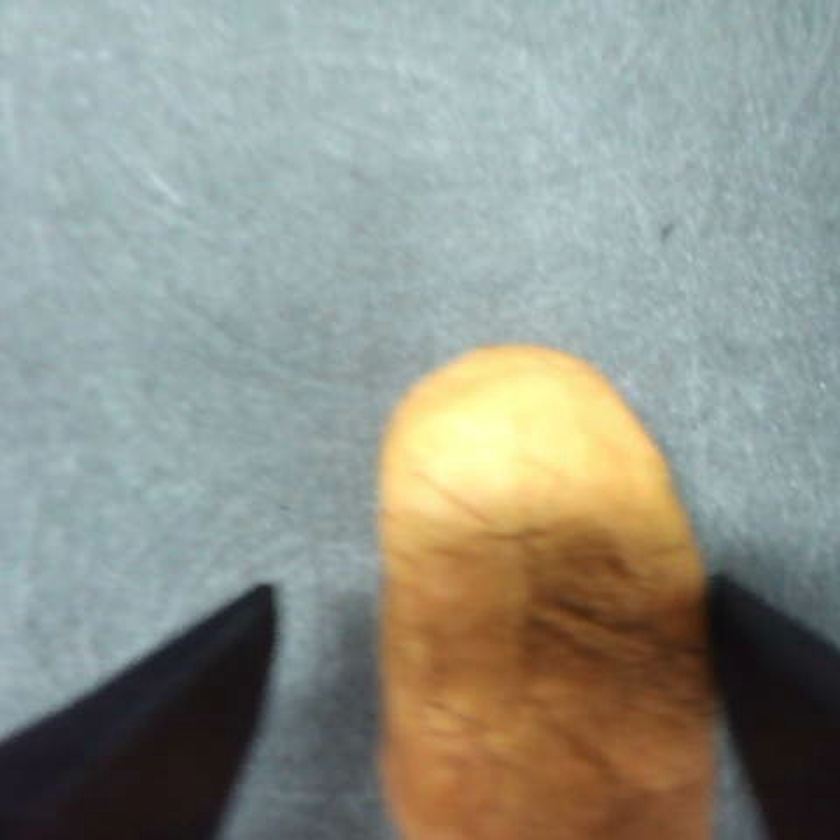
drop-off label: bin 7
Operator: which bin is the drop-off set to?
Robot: The drop-off is set to bin 7.
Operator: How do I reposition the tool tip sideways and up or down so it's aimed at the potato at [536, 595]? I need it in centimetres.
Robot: 0.6 centimeters to the right; 0.8 centimeters up.
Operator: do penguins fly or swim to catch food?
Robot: Penguins swim to catch their food, since they can't fly.
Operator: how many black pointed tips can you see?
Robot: two
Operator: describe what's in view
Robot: A blurry orange-brown rounded object, possibly a sweet potato or similar, sits between dark gripper tips over a scuffed plain surface.
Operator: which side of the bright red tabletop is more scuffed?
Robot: the surface is blue-grey, not red
